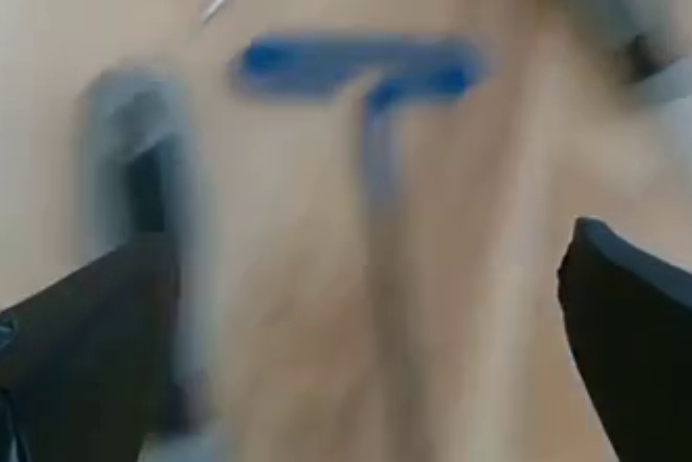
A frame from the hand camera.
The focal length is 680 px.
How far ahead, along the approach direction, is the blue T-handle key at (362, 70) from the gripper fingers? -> 0.114 m
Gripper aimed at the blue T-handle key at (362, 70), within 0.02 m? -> Yes
